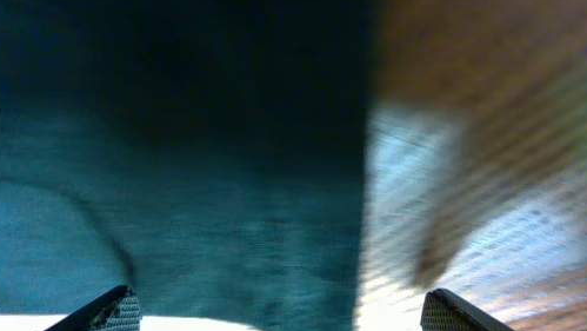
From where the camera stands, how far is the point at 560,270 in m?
0.093

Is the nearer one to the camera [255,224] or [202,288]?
[255,224]

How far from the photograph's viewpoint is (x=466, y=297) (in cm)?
10.4

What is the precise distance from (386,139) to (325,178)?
0.014m

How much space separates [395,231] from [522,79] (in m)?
0.041

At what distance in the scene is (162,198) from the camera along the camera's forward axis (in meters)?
0.082

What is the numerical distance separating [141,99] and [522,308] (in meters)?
0.111

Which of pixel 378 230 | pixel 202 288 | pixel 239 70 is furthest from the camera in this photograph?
pixel 202 288

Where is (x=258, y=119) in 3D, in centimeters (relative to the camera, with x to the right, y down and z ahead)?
(-0.6, -0.8, 6.5)

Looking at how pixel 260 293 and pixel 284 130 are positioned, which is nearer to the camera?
pixel 284 130

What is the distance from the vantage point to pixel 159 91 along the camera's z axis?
0.062 meters

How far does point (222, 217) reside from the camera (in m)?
0.085

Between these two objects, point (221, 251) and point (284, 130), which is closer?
point (284, 130)

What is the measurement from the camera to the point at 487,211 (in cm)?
7.9

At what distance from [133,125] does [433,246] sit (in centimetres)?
6.9

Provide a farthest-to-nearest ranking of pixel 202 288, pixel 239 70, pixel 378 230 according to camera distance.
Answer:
1. pixel 202 288
2. pixel 378 230
3. pixel 239 70

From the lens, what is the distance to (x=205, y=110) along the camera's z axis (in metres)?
0.065

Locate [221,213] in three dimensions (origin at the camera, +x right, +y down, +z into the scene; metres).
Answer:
(-0.016, 0.011, 0.084)

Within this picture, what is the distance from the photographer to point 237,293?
11.0 cm

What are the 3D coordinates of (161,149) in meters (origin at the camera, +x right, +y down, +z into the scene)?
(-0.025, -0.003, 0.072)

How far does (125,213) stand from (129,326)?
0.091 ft

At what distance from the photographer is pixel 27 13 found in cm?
5.4
